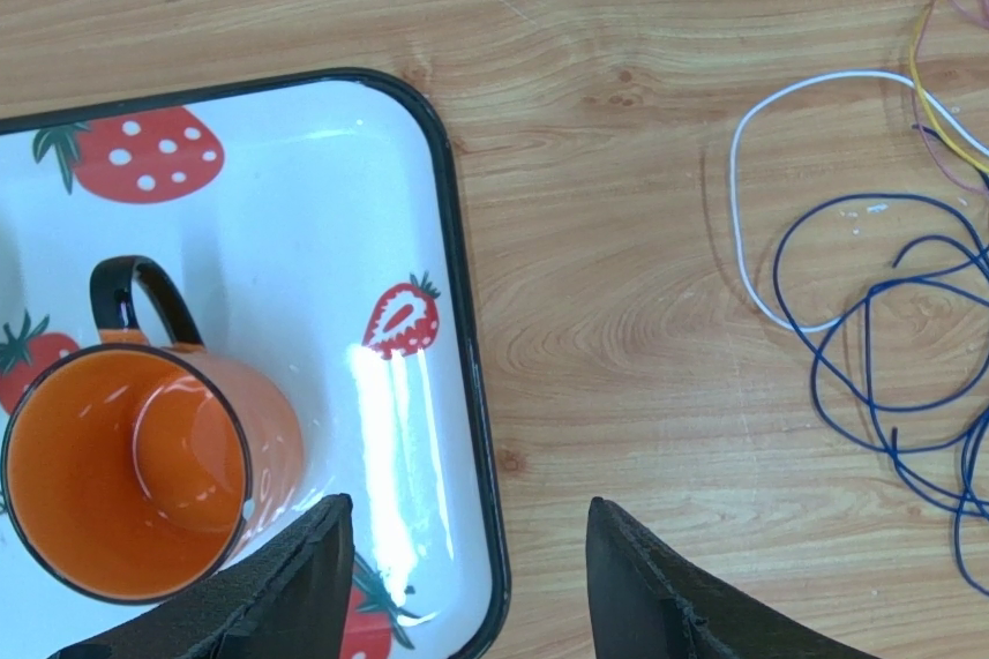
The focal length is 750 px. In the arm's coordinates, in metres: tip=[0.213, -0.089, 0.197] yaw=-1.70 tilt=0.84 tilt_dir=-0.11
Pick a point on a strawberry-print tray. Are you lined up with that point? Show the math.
Strawberry-print tray: pixel (275, 182)
Spot straight below the gripper: (478, 453)
Offset right in the picture ~ -0.091 m
Offset up in the picture ~ 0.117 m
Picture right, in the arm's axes = (cos(yaw), sin(yaw)) = (cos(-1.70), sin(-1.70)) = (-0.129, -0.992)
Picture up, in the arm's axes = (-sin(yaw), cos(yaw)) = (0.992, -0.129)
Move = offset right * picture right + offset up * picture up = -0.091 * (-0.129, -0.992) + 0.117 * (0.992, -0.129) = (0.128, 0.075) m
New position = tip + move = (0.213, -0.089) + (0.128, 0.075) = (0.341, -0.014) m
Distance to move = sqrt(0.128**2 + 0.075**2) = 0.148 m
Lined up (within 0.02 m)? 0.148 >= 0.02, so no
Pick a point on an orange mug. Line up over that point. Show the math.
Orange mug: pixel (152, 448)
Spot straight below the gripper: (478, 453)
Offset right in the picture ~ -0.145 m
Offset up in the picture ~ -0.001 m
Picture right, in the arm's axes = (cos(yaw), sin(yaw)) = (cos(-1.70), sin(-1.70)) = (-0.129, -0.992)
Picture up, in the arm's axes = (-sin(yaw), cos(yaw)) = (0.992, -0.129)
Move = offset right * picture right + offset up * picture up = -0.145 * (-0.129, -0.992) + (-0.001) * (0.992, -0.129) = (0.018, 0.144) m
New position = tip + move = (0.213, -0.089) + (0.018, 0.144) = (0.231, 0.055) m
Distance to move = sqrt(0.018**2 + 0.144**2) = 0.145 m
Lined up before moving (within 0.02 m)? 0.145 >= 0.02, so no
